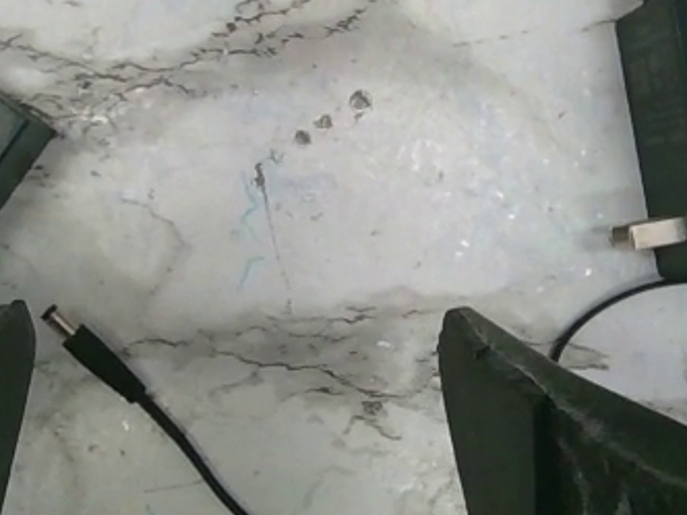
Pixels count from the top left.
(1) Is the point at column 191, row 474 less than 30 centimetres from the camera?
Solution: Yes
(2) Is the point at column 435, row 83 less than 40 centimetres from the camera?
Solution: Yes
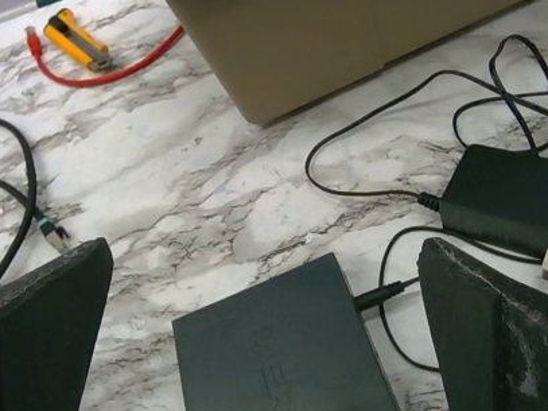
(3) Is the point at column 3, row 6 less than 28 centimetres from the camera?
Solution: No
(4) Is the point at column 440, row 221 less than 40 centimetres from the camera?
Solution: Yes
